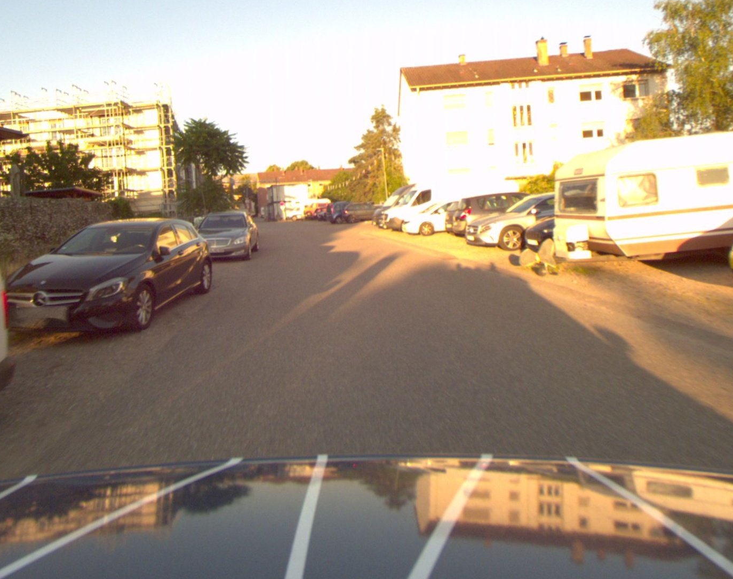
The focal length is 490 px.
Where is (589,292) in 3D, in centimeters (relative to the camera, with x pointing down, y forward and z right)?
(-1, 856, 364)

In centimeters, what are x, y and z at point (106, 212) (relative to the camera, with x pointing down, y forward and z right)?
(-271, 1634, -932)

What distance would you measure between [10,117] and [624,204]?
53362 millimetres

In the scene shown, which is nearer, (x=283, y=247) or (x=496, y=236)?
(x=496, y=236)

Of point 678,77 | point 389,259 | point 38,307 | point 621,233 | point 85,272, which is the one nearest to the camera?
point 38,307

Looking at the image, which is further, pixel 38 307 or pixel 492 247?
pixel 492 247

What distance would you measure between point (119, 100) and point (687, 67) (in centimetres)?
4202

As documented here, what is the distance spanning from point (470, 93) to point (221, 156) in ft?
67.2

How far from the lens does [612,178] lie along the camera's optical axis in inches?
341

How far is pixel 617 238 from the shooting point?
8.88 metres

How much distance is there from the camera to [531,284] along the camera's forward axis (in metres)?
9.57

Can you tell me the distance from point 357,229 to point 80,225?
19.3m

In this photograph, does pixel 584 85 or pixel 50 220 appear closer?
pixel 50 220

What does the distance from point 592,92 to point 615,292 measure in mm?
36052

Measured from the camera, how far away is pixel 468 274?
11235 mm

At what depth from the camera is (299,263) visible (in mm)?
14257

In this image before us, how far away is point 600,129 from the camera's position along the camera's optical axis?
38764 mm

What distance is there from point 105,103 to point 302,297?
41.6 meters

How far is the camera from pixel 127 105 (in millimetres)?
41486

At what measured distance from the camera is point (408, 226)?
21.5 metres

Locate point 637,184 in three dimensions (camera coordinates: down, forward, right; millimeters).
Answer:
(-1862, 8708, 4646)

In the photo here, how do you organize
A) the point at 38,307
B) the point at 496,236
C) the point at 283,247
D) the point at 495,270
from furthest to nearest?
the point at 283,247
the point at 496,236
the point at 495,270
the point at 38,307

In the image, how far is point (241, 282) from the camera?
1111 centimetres
